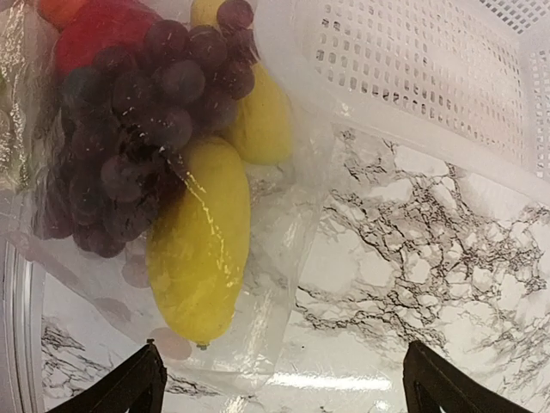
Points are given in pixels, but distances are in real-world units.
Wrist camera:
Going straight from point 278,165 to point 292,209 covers 3.2cm.
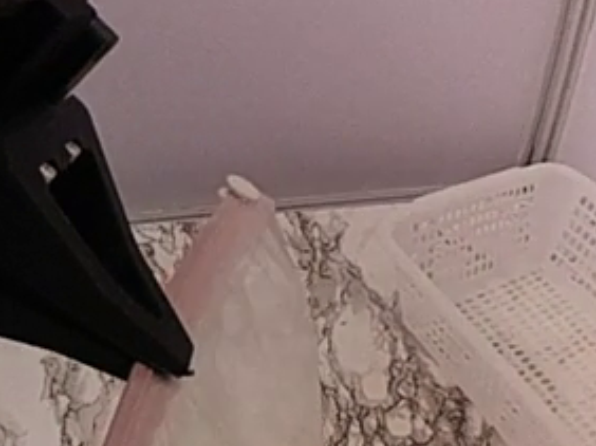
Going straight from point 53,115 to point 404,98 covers 71.3cm.
